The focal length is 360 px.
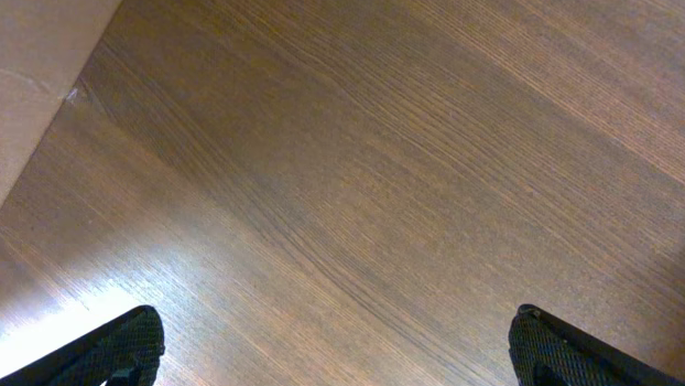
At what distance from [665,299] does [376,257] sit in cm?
26.3

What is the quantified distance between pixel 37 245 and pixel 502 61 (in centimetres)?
57.3

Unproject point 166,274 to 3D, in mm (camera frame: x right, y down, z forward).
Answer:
(-200, 92, 404)

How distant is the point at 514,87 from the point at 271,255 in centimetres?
29.6

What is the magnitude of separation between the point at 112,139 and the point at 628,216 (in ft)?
1.789

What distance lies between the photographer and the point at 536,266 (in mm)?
338

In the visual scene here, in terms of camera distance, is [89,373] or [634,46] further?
[634,46]

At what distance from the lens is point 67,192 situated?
0.427 m

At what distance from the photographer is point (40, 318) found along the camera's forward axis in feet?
1.434

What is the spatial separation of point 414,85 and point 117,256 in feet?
1.271

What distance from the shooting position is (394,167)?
1.182 ft

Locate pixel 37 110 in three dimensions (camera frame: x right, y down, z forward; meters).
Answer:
(-0.358, -0.097, 0.415)

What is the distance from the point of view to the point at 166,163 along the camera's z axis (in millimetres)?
403

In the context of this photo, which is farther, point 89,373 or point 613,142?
point 613,142

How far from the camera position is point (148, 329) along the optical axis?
0.088 metres

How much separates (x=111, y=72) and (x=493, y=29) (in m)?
0.423

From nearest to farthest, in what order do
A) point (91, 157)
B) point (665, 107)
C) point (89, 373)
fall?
1. point (89, 373)
2. point (665, 107)
3. point (91, 157)

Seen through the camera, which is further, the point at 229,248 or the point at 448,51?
the point at 229,248

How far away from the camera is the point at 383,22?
14.28 inches

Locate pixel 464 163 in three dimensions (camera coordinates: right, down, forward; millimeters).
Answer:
(119, -28, 349)

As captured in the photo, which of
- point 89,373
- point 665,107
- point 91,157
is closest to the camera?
point 89,373

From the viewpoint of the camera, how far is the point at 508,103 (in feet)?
1.124

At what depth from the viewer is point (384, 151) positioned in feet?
1.188
